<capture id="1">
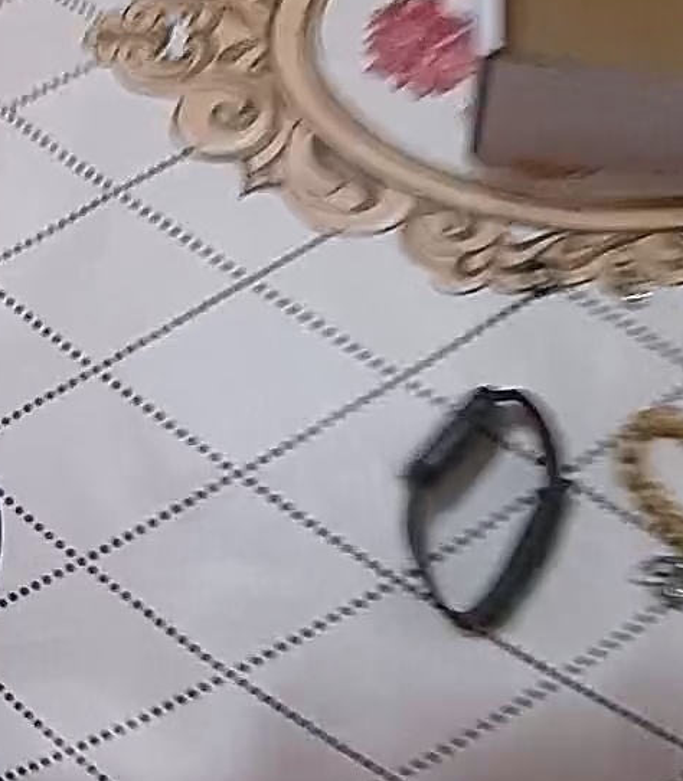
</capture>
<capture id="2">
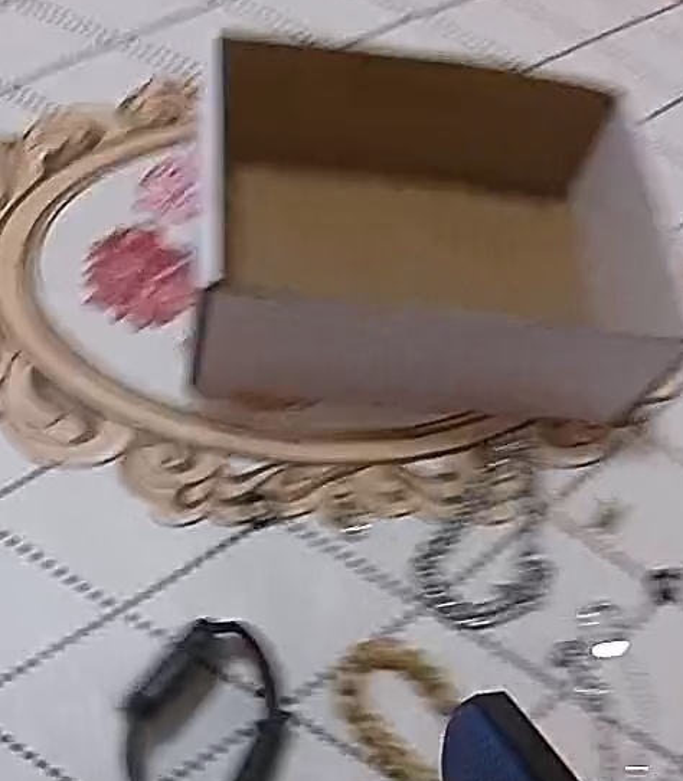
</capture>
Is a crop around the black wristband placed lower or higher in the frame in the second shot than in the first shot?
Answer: Lower.
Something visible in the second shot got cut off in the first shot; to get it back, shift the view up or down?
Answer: Up.
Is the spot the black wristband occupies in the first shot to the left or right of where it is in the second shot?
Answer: Right.
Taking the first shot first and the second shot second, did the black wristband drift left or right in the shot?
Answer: Left.
